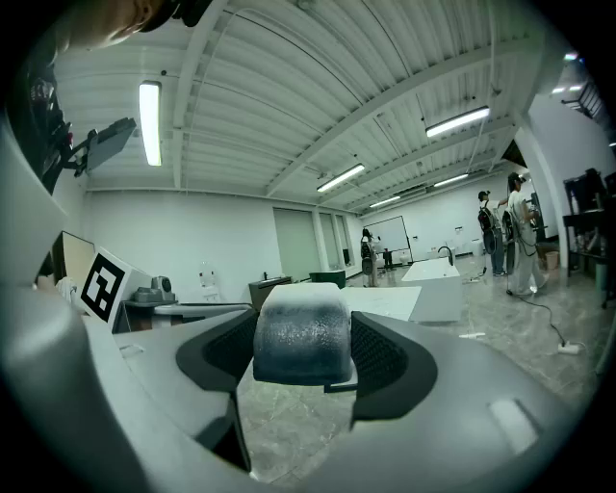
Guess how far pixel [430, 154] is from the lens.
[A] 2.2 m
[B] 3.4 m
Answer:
[A] 2.2 m
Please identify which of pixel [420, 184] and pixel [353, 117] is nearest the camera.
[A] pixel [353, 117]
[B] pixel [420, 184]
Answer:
[A] pixel [353, 117]
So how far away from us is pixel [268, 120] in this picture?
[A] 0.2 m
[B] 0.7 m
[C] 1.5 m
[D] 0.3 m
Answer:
[C] 1.5 m
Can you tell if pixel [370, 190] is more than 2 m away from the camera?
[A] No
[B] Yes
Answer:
[B] Yes
